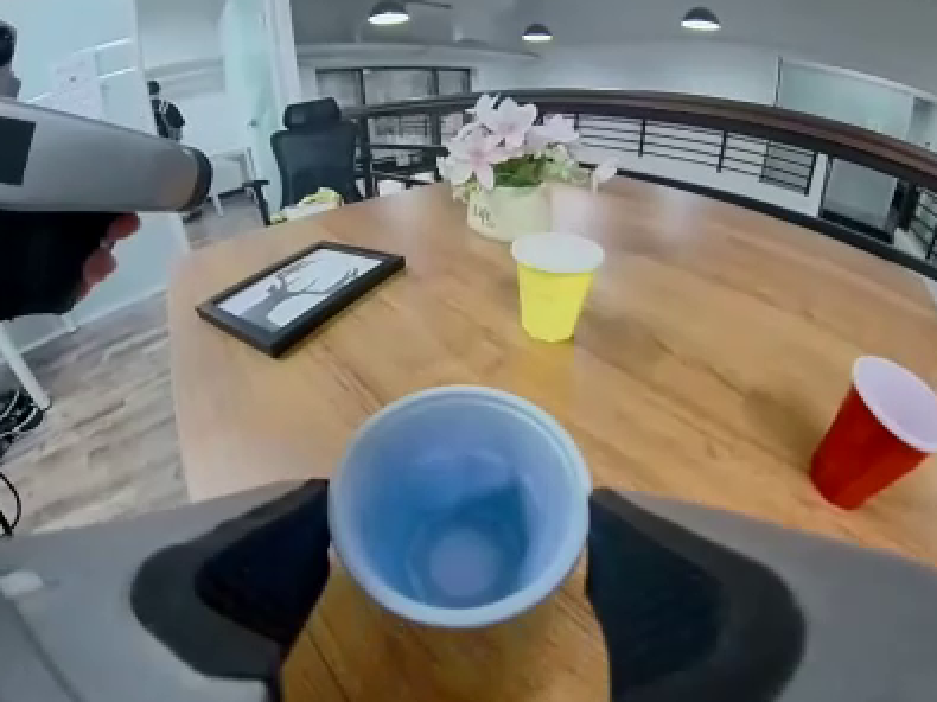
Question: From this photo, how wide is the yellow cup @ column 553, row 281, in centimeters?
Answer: 5.8

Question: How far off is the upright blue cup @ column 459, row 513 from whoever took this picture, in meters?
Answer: 0.110

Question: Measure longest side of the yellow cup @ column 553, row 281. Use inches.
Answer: 3.7

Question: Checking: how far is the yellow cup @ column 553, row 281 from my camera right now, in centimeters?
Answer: 26.9

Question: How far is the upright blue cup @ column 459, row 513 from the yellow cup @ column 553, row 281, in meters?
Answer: 0.198

